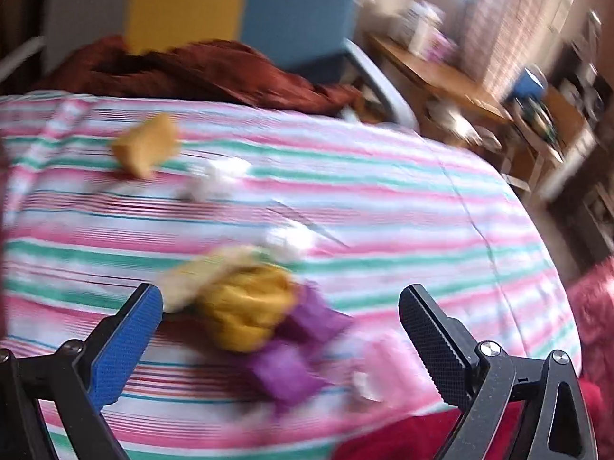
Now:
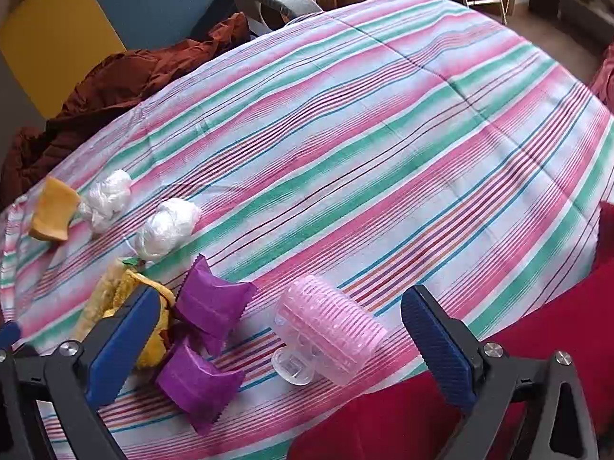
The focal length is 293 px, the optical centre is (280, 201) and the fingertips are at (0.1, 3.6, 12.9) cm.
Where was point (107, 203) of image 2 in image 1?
[225, 183]
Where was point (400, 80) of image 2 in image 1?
[460, 228]
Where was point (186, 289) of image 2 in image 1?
[305, 301]
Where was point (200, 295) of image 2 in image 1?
[317, 311]
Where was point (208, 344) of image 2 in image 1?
[310, 349]
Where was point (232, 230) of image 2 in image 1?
[332, 272]
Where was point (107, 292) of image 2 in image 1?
[230, 269]
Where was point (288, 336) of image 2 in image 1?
[374, 365]
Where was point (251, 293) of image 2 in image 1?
[348, 325]
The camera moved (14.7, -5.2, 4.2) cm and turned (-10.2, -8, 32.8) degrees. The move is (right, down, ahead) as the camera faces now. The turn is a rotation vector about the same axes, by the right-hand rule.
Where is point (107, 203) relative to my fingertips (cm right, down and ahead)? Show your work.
Match in image 1: (225, 183)
Lens distortion: too large to triangulate
Estimated depth ≈ 27.1 cm
Right of the camera ≈ -18.2 cm
Down from the camera ≈ 0.3 cm
From the fingertips = (right, down, depth) - fingertips = (-18.2, 0.3, 27.1) - (0.1, 3.6, 12.9) = (-18.3, -3.3, 14.2) cm
Would closing now pinch that exact spot? no
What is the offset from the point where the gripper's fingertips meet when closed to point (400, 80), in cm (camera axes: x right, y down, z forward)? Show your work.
Match in image 1: (460, 228)
Lens distortion: too large to triangulate
Estimated depth ≈ 28.2 cm
Right of the camera ≈ 13.3 cm
Down from the camera ≈ -13.2 cm
From the fingertips = (right, down, depth) - fingertips = (13.3, -13.2, 28.2) - (0.1, 3.6, 12.9) = (13.2, -16.8, 15.3) cm
Would closing now pinch that exact spot? no
